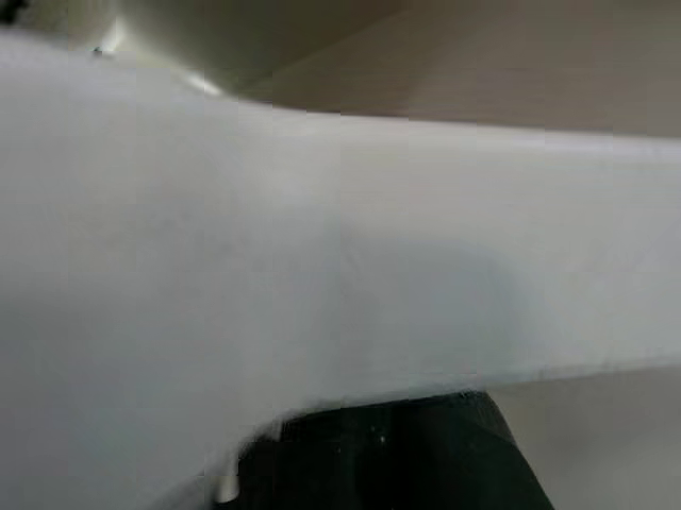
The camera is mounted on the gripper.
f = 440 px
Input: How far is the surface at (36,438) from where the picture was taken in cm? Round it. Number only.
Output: 7
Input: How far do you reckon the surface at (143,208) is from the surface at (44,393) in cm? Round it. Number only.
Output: 3
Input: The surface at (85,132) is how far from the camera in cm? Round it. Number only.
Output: 7
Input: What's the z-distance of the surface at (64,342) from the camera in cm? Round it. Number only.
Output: 7
